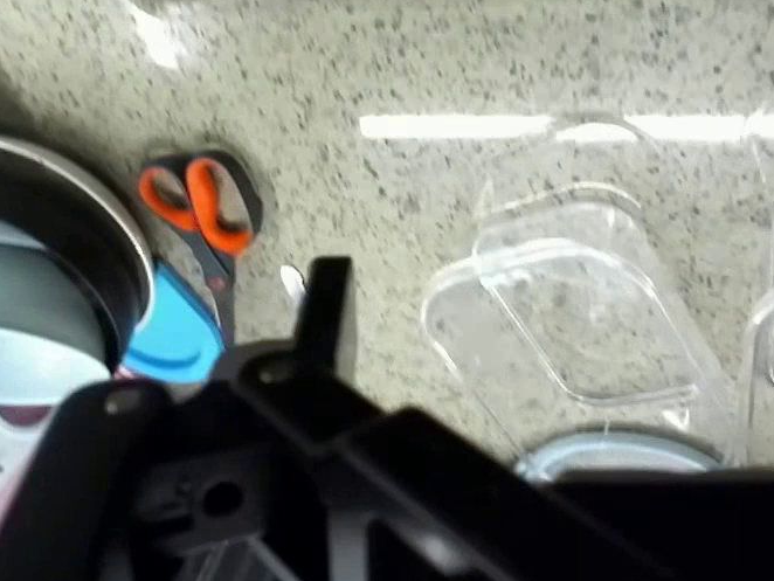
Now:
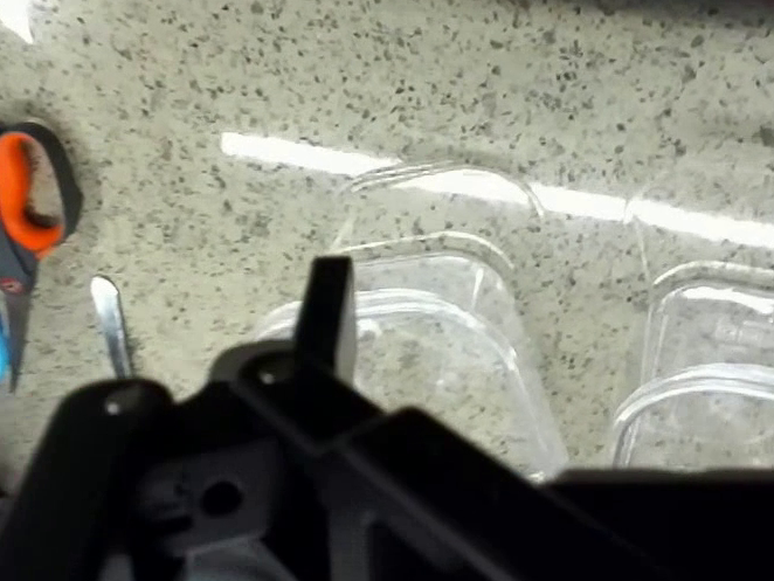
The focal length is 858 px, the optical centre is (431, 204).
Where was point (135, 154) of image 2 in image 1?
[298, 161]
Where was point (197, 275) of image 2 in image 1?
[366, 253]
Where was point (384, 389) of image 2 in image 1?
[541, 330]
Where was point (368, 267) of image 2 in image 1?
[510, 225]
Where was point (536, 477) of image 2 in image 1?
[692, 390]
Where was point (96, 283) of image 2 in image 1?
[284, 271]
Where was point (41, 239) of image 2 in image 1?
[234, 241]
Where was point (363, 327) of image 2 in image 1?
[514, 279]
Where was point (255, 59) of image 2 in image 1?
[385, 66]
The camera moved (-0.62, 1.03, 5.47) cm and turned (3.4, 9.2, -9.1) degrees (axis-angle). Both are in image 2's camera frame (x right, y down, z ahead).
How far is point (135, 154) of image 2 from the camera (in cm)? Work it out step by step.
Same point in image 1: (298, 161)
Lens distortion: small
Corrected for the turn = (298, 161) rotated by (-3.4, -9.2, 9.1) degrees = (158, 179)
Shift in y = 179 - 154 = 25 px
Pixels from centre = 179 - 204 = -25 px
Depth = (focal length · move down - pixels from centre · move ahead) / shift = (858 · 1.03 - (-25) · 5.47) / 25 = (883.74 - (-136.75)) / 25 = 1020.49 / 25 = 40.8 cm
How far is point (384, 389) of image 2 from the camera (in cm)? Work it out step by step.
Same point in image 1: (541, 330)
Lens distortion: small
Corrected for the turn = (541, 330) rotated by (-3.4, -9.2, 9.1) degrees = (378, 387)
Shift in x = 378 - 384 = -6 px, too small to triangulate
Depth ≈ 46.3 cm
